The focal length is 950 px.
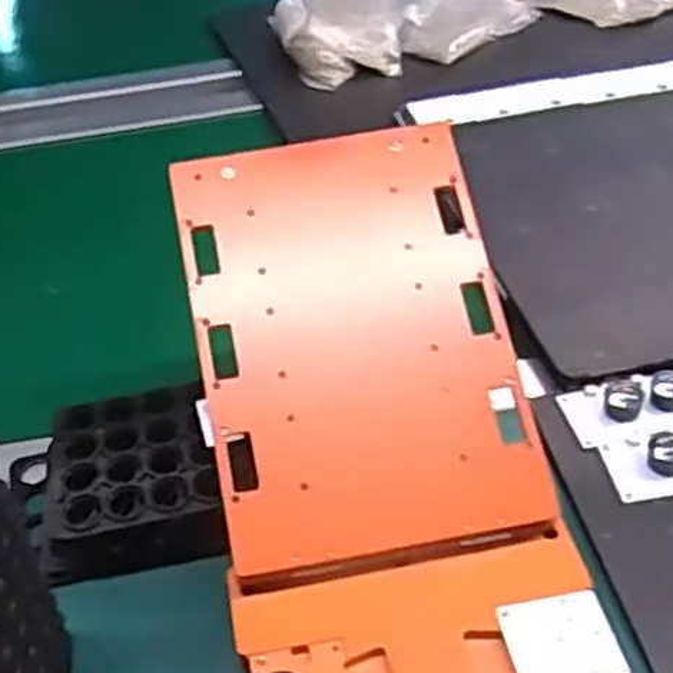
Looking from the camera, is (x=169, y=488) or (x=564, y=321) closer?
(x=169, y=488)

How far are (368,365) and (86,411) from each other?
179 millimetres

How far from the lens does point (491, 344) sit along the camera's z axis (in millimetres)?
498

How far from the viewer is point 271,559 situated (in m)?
0.450

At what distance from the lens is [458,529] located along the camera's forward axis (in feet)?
1.503

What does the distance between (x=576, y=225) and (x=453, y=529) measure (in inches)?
12.63

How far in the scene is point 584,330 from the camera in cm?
62.2

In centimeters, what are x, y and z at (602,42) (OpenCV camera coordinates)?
(24.7, -27.4, 91.4)

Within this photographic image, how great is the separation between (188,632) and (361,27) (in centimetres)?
63.8

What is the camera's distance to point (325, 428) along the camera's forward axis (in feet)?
1.566

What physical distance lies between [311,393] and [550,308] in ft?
0.725

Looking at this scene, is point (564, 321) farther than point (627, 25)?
No

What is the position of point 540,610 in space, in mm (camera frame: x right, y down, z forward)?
(94, 127, 440)

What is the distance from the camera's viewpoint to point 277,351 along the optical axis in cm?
49.1

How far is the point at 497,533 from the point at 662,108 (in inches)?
19.35

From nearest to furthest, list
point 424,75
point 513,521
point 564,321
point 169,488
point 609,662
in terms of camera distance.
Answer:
point 609,662 → point 513,521 → point 169,488 → point 564,321 → point 424,75

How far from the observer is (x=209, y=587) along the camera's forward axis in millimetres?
484

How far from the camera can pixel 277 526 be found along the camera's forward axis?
0.456m

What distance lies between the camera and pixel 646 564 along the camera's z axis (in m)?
0.493

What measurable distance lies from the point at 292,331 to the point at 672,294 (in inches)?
11.37

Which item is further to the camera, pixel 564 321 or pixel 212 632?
pixel 564 321

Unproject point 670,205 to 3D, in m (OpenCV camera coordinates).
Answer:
(0.245, -0.096, 0.716)

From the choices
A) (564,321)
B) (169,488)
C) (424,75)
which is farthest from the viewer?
(424,75)
